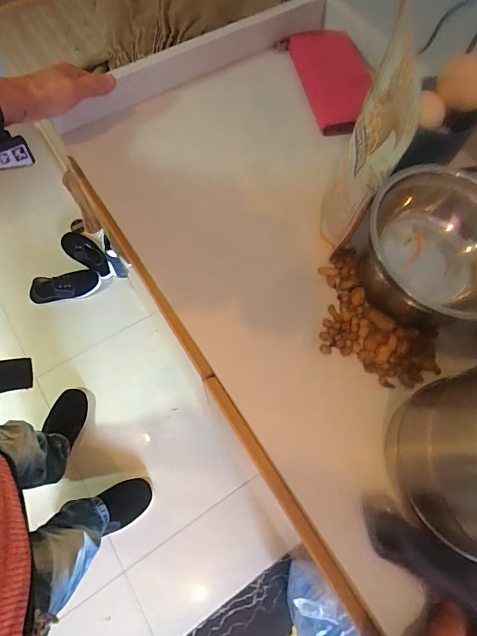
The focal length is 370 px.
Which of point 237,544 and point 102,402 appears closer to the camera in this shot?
point 237,544

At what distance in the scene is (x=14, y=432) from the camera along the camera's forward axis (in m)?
0.670

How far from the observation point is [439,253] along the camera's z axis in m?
0.349

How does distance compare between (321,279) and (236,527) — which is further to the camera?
(236,527)

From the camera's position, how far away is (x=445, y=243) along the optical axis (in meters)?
0.344

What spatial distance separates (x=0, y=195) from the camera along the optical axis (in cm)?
138.6

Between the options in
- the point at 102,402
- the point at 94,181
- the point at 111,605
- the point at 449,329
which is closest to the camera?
the point at 449,329

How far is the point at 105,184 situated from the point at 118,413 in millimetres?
844

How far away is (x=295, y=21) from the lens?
1.666 ft

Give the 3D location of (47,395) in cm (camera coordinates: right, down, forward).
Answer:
(-60.7, 24.4, 118.6)

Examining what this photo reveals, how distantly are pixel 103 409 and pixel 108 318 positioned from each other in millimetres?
310

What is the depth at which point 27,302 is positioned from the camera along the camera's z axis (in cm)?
155.2

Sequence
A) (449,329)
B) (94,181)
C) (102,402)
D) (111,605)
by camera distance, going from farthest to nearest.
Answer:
(102,402) > (111,605) > (94,181) > (449,329)

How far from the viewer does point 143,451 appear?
111.3 cm

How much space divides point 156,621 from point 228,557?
224 mm

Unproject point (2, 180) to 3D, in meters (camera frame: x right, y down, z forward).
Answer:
(-0.873, -0.508, 1.363)

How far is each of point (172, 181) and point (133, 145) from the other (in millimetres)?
64

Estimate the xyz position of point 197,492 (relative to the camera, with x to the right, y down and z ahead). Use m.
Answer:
(-0.116, 0.494, 1.066)

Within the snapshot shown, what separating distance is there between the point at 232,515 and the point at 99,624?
403mm

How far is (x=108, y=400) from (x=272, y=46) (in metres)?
1.016

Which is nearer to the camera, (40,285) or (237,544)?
(237,544)

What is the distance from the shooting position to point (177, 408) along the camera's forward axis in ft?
3.799

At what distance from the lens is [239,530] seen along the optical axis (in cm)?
103.5
